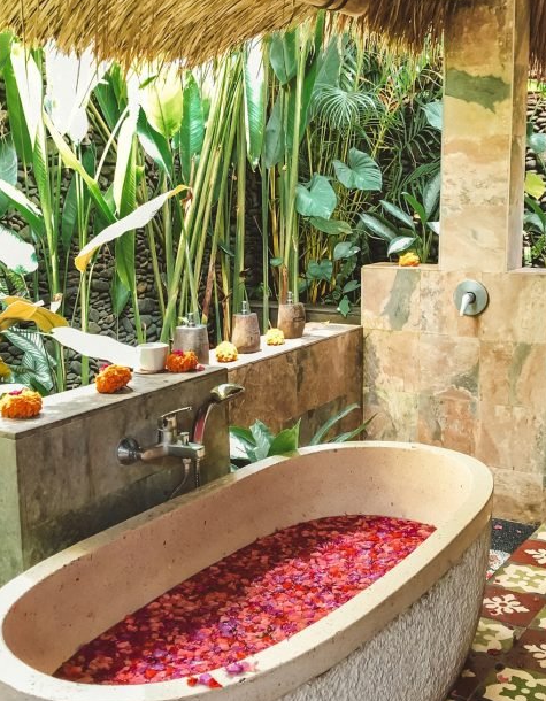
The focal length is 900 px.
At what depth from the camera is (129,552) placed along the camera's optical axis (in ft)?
8.21

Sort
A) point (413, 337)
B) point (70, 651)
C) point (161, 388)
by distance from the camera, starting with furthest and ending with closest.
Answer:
1. point (413, 337)
2. point (161, 388)
3. point (70, 651)

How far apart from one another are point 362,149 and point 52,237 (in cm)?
305

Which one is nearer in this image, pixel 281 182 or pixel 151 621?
pixel 151 621

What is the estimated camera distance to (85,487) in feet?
8.33

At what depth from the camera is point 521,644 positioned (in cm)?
292

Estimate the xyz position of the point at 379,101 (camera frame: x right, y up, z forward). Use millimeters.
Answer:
(700, 1631, 5915)

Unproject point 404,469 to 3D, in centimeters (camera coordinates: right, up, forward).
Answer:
(47, -43, 324)

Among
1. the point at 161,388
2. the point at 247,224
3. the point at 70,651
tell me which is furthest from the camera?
the point at 247,224

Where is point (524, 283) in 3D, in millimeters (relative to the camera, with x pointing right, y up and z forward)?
(1162, 311, 4187)

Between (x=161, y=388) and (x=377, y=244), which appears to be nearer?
(x=161, y=388)

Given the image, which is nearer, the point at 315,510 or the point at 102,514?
the point at 102,514

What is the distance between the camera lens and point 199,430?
9.42ft

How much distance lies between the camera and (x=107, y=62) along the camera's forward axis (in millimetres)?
3548

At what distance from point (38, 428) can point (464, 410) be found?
8.50 feet

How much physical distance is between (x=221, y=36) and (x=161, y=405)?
58.7 inches

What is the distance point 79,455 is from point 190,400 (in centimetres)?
53

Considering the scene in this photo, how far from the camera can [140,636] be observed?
244 centimetres

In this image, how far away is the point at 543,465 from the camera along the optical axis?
4250mm

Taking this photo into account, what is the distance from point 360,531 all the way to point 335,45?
8.97 feet

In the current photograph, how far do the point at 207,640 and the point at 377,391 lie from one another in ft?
8.25

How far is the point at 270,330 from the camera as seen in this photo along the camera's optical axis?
4.31m

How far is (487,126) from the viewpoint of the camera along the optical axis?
13.8 feet
